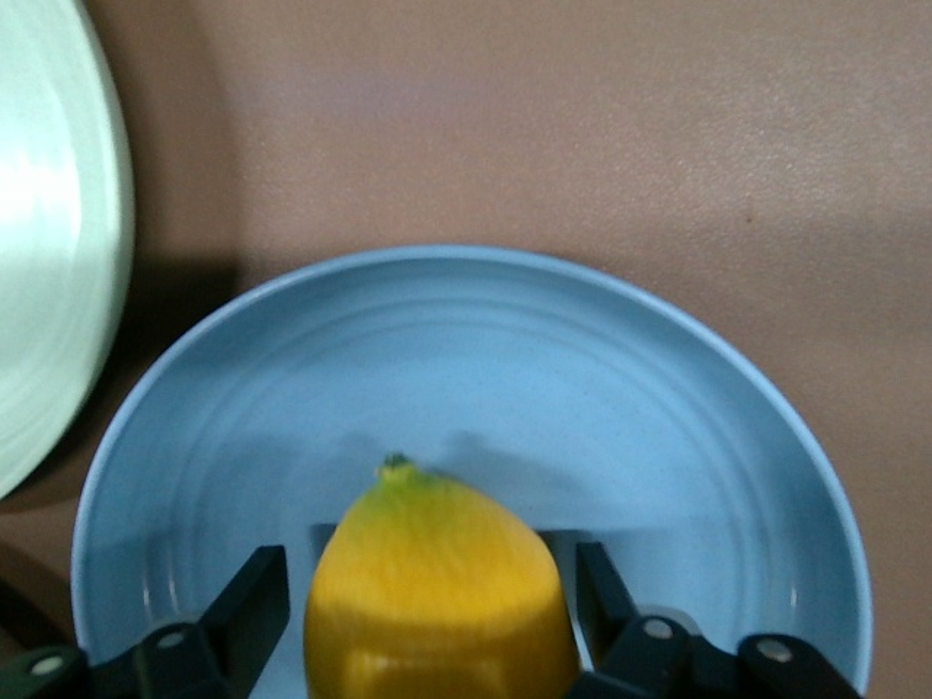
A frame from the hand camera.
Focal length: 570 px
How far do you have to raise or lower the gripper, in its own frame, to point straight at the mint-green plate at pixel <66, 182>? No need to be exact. 10 cm up
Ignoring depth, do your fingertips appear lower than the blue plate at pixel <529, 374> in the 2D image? yes
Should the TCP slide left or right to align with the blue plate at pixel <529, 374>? right
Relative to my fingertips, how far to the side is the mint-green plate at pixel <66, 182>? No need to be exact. 9 cm left
